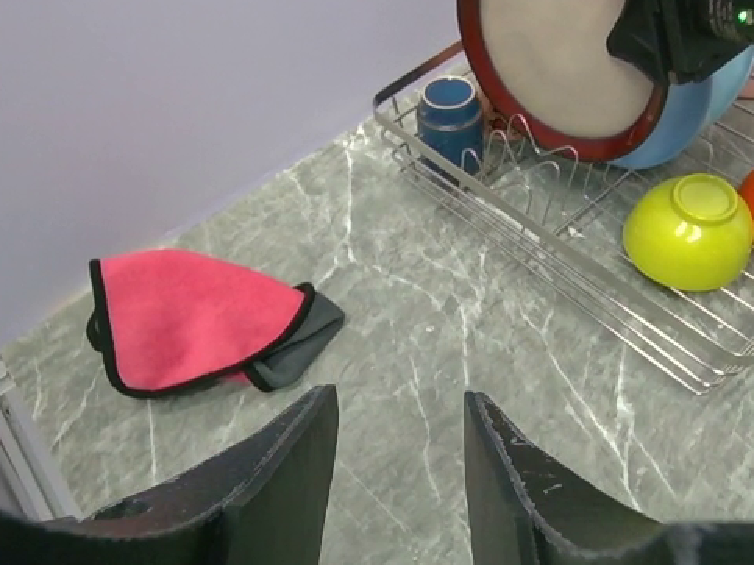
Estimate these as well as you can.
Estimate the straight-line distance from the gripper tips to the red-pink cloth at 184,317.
44.9 centimetres
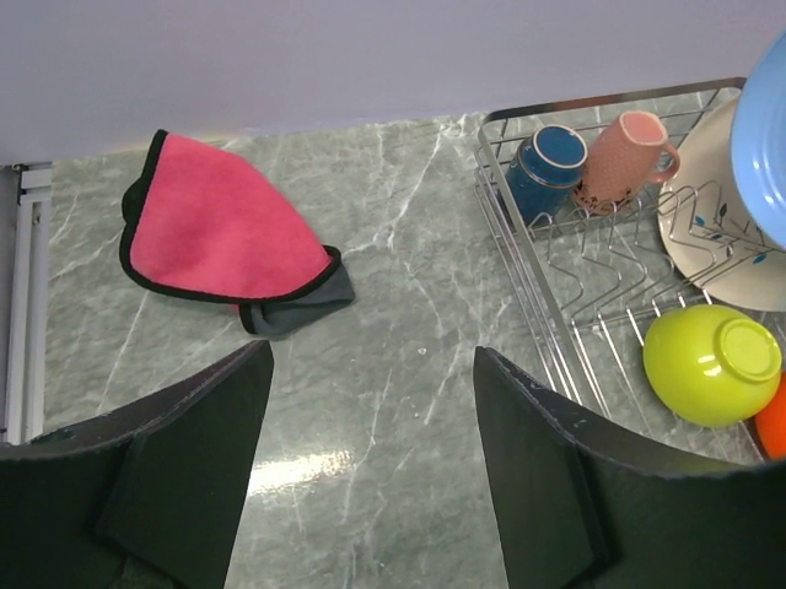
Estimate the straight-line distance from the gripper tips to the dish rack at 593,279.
41.2 centimetres
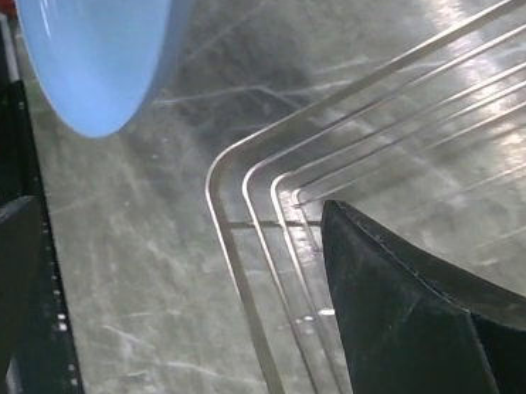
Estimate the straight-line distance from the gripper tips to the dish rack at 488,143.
25.3 centimetres
